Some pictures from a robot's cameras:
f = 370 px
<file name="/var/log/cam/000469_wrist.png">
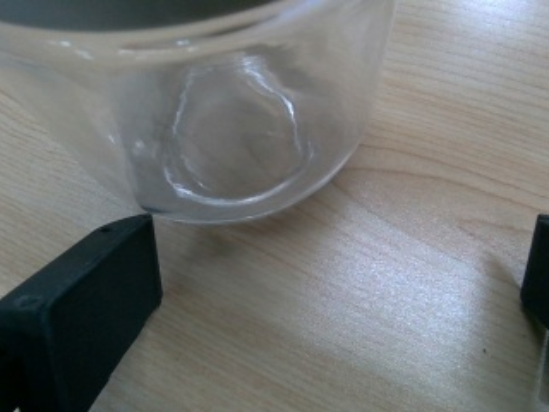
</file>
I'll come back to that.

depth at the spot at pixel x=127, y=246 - 7.8 cm
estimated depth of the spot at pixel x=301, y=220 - 10.9 cm
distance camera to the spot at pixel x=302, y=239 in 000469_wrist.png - 10.7 cm
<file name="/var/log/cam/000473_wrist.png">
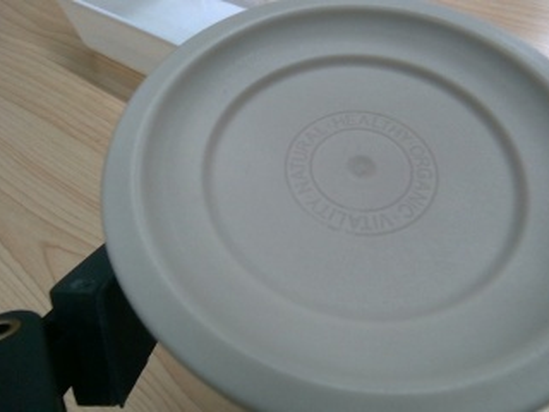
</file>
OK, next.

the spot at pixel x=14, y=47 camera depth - 30.9 cm
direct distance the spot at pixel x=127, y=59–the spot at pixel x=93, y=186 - 9.5 cm
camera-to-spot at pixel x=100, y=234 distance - 19.7 cm
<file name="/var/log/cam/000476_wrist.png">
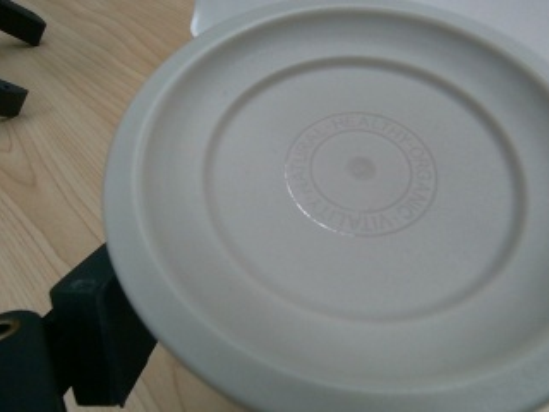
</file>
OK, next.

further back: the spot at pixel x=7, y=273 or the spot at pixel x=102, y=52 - the spot at pixel x=102, y=52
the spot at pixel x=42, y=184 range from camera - 22.6 cm
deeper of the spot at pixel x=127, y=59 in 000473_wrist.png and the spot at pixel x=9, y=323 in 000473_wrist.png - the spot at pixel x=127, y=59 in 000473_wrist.png
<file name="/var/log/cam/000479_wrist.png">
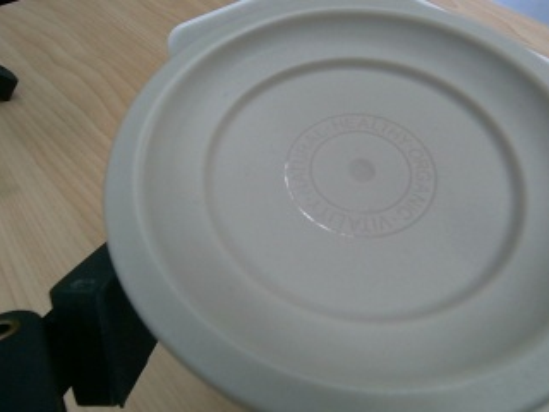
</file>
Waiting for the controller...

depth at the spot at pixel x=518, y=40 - 33.4 cm
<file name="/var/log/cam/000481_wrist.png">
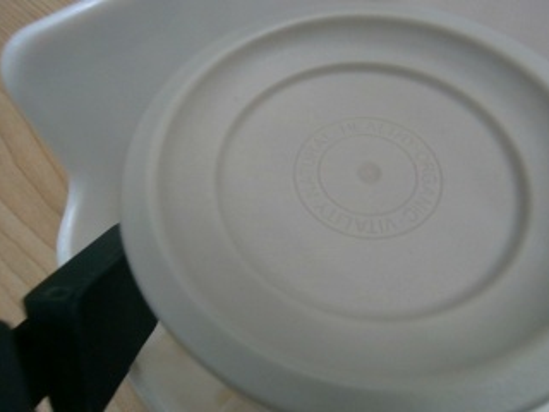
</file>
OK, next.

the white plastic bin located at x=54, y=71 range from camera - 8.3 cm
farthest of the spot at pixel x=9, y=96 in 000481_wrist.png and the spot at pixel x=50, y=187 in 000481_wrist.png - the spot at pixel x=9, y=96 in 000481_wrist.png
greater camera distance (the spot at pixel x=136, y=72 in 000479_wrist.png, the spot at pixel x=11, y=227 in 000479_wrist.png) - the spot at pixel x=136, y=72 in 000479_wrist.png
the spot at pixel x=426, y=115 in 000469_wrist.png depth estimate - 12.2 cm
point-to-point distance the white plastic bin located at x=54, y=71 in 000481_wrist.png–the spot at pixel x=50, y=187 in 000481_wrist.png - 10.8 cm
